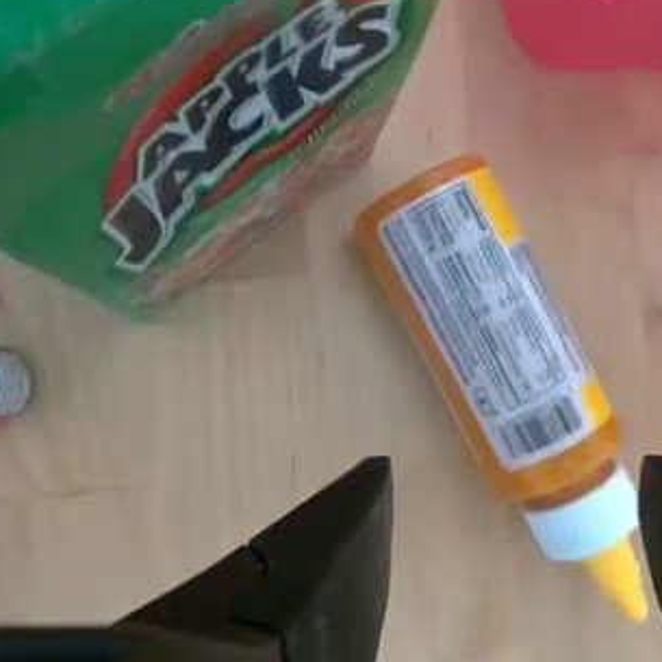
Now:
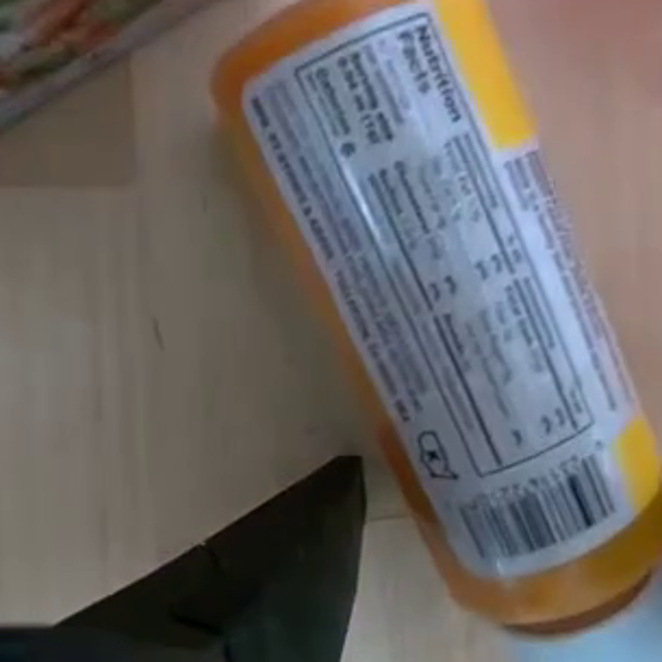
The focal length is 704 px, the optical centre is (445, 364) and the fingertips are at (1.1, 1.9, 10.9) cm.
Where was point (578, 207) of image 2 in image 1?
[554, 270]
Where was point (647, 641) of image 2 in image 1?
[609, 504]
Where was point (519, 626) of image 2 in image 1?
[535, 500]
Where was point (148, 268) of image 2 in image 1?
[315, 320]
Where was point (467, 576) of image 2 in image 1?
[505, 472]
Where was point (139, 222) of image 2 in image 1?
[310, 296]
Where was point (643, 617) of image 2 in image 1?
[606, 491]
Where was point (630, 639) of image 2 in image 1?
[599, 503]
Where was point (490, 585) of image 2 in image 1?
[517, 474]
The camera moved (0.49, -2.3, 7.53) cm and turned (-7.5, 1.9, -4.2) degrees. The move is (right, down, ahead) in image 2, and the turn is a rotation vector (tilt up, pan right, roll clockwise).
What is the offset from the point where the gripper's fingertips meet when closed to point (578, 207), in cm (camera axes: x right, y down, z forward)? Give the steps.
Match in image 1: (554, 270)
Lens distortion: small
Corrected for the turn = (554, 270) rotated by (7.5, -1.9, 4.2) degrees = (543, 182)
Disparity in x = 543 − 578 = -35 px
Pixels from centre = 543 − 445 = 98 px
Depth = (focal length × move right − pixels from centre × move ahead) / disparity = (704 × 0.49 − 98 × 7.53) / (-35) = (344.96 − 737.94) / (-35) = -392.98 / (-35) = 11.2 cm
Right of the camera = (x − centre x) × depth / focal length = (578 − 445) × 11.2 / 704 = 2.1 cm
Down from the camera = (y − centre y) × depth / focal length = (207 − 364) × 11.2 / 704 = -2.5 cm
From the fingertips = (right, down, depth) − fingertips = (2.1, -2.5, 11.2) − (1.1, 1.9, 10.9) = (1.0, -4.4, 0.3) cm
If I closed now, would that point be between the fingertips? no
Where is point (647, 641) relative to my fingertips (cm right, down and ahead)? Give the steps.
Match in image 1: (609, 504)
Lens distortion: small
Corrected for the turn = (609, 504) rotated by (7.5, -1.9, 4.2) degrees = (575, 420)
Disparity in y = 420 − 641 = -221 px
Pixels from centre = 420 − 364 = 56 px
Depth = (focal length × move down − pixels from centre × move ahead) / disparity = (704 × (-2.3) − 56 × 7.53) / (-221) = (-1619.2 − 421.68) / (-221) = -2040.88 / (-221) = 9.2 cm
Right of the camera = (x − centre x) × depth / focal length = (647 − 445) × 9.2 / 704 = 2.6 cm
Down from the camera = (y − centre y) × depth / focal length = (641 − 364) × 9.2 / 704 = 3.6 cm
From the fingertips = (right, down, depth) − fingertips = (2.6, 3.6, 9.2) − (1.1, 1.9, 10.9) = (1.5, 1.7, -1.7) cm
If I closed now, would that point be between the fingertips? maybe
